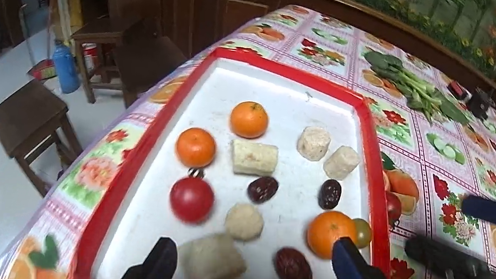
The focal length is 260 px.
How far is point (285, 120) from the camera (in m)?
0.27
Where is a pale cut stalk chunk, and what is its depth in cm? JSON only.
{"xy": [213, 260], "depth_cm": 13.7}
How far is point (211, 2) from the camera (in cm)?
117.3
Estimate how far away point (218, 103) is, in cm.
26.8
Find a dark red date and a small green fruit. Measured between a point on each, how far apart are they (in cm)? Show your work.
Dark red date: at (293, 267), depth ≈ 15.9 cm
Small green fruit: at (362, 231), depth ≈ 18.6 cm
Offset in the image plane ≈ 6.2 cm
Depth offset = 18.6 - 15.9 = 2.7 cm
Straight-line distance = √(offset in the image plane² + depth offset²) = √(6.2² + 2.7²) = 6.8 cm
